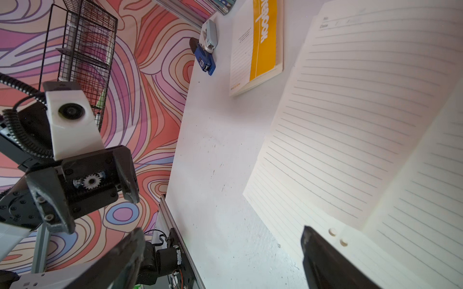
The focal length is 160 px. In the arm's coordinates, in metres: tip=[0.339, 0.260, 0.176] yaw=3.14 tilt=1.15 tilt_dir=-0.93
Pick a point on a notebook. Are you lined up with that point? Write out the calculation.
Notebook: pixel (256, 62)
Where the gripper would land if lowered straight down: (336, 224)
Offset right in the picture: about -0.075 m
Offset up in the picture: about 0.269 m
Picture right, in the arm's axes = (cos(yaw), sin(yaw)) = (cos(3.14), sin(3.14)) = (-1.000, 0.002)
Picture up, in the arm's axes = (-sin(yaw), cos(yaw)) = (-0.002, -1.000)
Move = offset right * picture right + offset up * picture up = -0.075 * (-1.000, 0.002) + 0.269 * (-0.002, -1.000) = (0.074, -0.269) m
New position = tip + move = (0.339, 0.260) + (0.074, -0.269) = (0.413, -0.009) m
Distance to move = sqrt(0.074^2 + (-0.269)^2) = 0.279 m
Lined up (within 0.02 m)? 0.279 >= 0.02, so no
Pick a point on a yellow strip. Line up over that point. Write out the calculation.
Yellow strip: pixel (264, 49)
Where the gripper would land if lowered straight down: (336, 224)
Offset right in the picture: about -0.051 m
Offset up in the picture: about 0.277 m
Picture right, in the arm's axes = (cos(yaw), sin(yaw)) = (cos(3.14), sin(3.14)) = (-1.000, 0.002)
Picture up, in the arm's axes = (-sin(yaw), cos(yaw)) = (-0.002, -1.000)
Move = offset right * picture right + offset up * picture up = -0.051 * (-1.000, 0.002) + 0.277 * (-0.002, -1.000) = (0.050, -0.277) m
New position = tip + move = (0.339, 0.260) + (0.050, -0.277) = (0.389, -0.017) m
Distance to move = sqrt(0.050^2 + (-0.277)^2) = 0.281 m
Already lined up (within 0.02 m)? 0.281 >= 0.02, so no
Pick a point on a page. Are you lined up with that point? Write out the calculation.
Page: pixel (377, 71)
Where the gripper would land if lowered straight down: (336, 224)
Offset right in the picture: about 0.074 m
Offset up in the picture: about 0.145 m
Picture right, in the arm's axes = (cos(yaw), sin(yaw)) = (cos(3.14), sin(3.14)) = (-1.000, 0.002)
Picture up, in the arm's axes = (-sin(yaw), cos(yaw)) = (-0.002, -1.000)
Move = offset right * picture right + offset up * picture up = 0.074 * (-1.000, 0.002) + 0.145 * (-0.002, -1.000) = (-0.074, -0.145) m
New position = tip + move = (0.339, 0.260) + (-0.074, -0.145) = (0.265, 0.115) m
Distance to move = sqrt((-0.074)^2 + (-0.145)^2) = 0.163 m
Lined up (within 0.02 m)? 0.163 >= 0.02, so no
